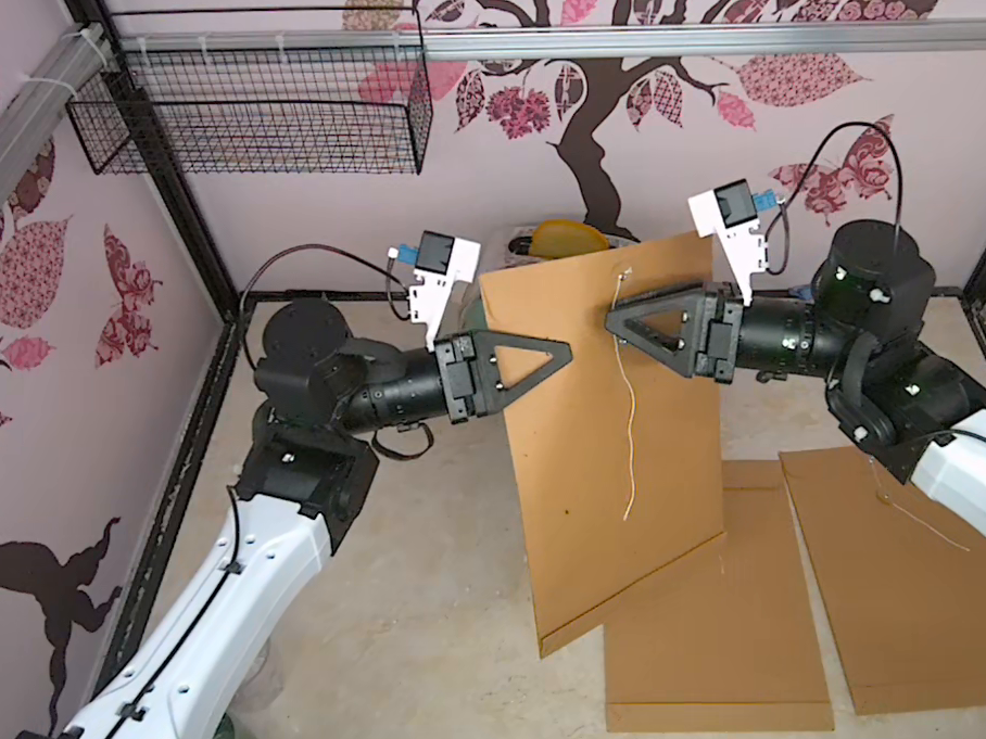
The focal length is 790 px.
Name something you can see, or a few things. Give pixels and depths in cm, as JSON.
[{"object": "black wire basket", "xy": [216, 115], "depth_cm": 122.4}]
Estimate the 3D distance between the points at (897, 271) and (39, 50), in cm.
90.2
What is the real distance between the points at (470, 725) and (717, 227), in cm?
58.5
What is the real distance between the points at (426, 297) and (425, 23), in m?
0.474
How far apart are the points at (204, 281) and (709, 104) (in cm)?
78.7
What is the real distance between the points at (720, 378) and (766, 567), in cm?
44.9
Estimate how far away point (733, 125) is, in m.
1.065
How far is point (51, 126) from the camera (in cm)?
81.8
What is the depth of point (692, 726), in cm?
83.1
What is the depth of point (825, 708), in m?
0.843
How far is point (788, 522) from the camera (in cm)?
98.3
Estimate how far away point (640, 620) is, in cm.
90.7
